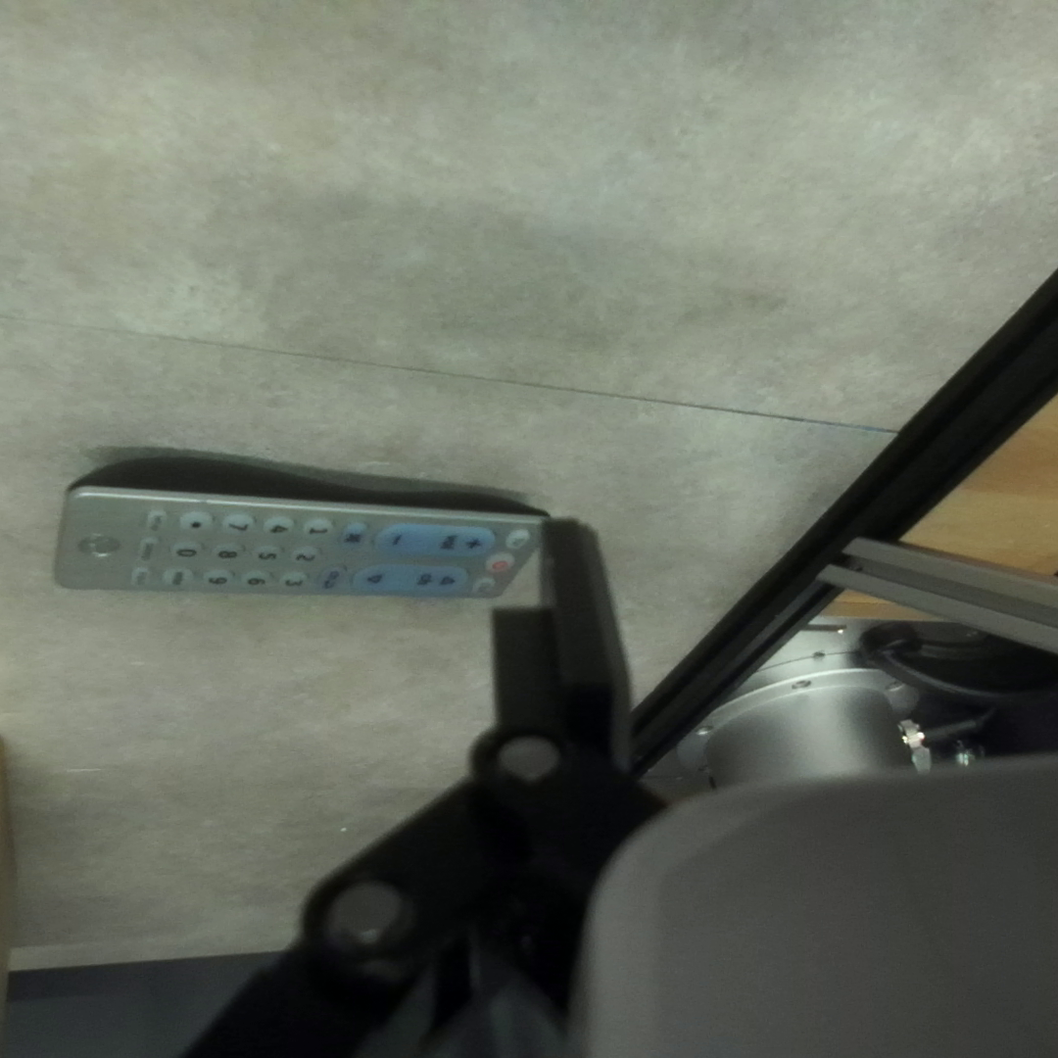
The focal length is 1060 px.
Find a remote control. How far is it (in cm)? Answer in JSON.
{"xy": [181, 523], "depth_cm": 30.3}
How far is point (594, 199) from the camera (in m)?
0.265
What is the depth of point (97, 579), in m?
0.316
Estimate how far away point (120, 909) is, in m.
0.660
